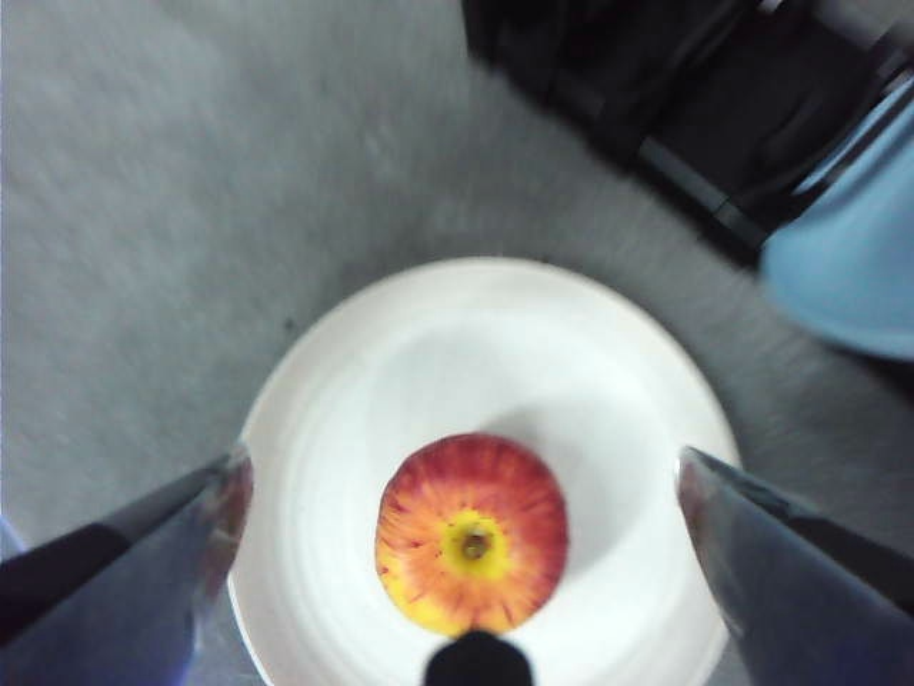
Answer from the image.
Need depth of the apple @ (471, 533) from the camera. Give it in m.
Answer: I'd say 0.208 meters.
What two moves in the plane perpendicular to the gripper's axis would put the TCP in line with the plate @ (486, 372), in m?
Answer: To center the plate @ (486, 372) on the tool axis, the gripper moves 0.008 meters right and 0.041 meters down.
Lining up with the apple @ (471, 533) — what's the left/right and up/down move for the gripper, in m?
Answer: 0.001 meters right and 0.061 meters down to line up with the apple @ (471, 533).
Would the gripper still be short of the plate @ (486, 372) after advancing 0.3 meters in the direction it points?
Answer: No
